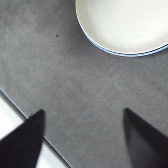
What advance is still needed to bring the fingertips level with the blue plate at <142, 53>? A rough figure will do. Reply in plain English. Answer: It's 204 mm.
How far to go forward till I'm level with the white plate at <140, 0>? A rough figure will do. Reply in plain English. Answer: 277 mm from the fingertips.
Horizontal and vertical move so the jaws point at the white plate at <140, 0>? A rough figure will do. Reply in plain English. Answer: Go 99 mm right and 44 mm up.
Is the blue plate at <142, 53> on the gripper's line, within 50 mm? Answer: No.
